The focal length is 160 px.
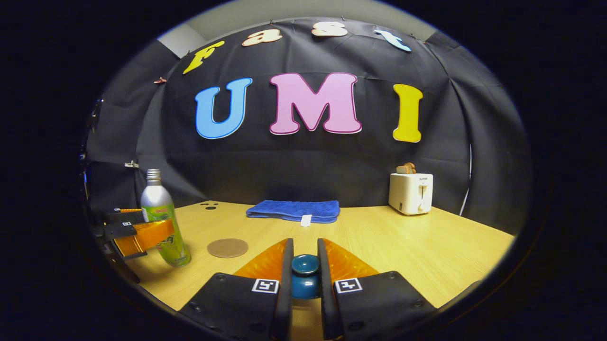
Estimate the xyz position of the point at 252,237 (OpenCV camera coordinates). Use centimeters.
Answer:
(-14.1, 19.3, 36.9)

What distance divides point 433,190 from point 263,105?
91.8 cm

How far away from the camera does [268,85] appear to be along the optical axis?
0.555 metres

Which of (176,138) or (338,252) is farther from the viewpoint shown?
(176,138)

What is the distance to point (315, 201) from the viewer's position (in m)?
0.693

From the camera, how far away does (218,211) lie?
59.0 centimetres

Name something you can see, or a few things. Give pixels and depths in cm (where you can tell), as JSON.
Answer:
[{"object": "bottle", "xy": [160, 215]}, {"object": "coaster", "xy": [227, 247], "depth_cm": 28.3}, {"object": "folded blue towel", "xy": [294, 210], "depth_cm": 58.0}, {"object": "dark blue glazed teacup lid", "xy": [304, 277], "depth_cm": 8.8}]

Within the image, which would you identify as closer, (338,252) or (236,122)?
(338,252)

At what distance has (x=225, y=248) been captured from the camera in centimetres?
27.8

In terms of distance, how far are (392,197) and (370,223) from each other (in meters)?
0.242

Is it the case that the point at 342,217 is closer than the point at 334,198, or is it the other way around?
the point at 342,217

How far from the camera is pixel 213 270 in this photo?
185mm

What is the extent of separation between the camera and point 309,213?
0.547 metres

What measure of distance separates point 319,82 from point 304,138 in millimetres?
291

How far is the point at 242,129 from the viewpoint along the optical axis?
61.4 cm

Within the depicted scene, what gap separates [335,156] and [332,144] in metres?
0.056

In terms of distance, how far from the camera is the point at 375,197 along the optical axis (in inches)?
25.97

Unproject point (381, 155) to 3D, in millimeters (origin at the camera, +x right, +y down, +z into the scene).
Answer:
(336, -95, 605)
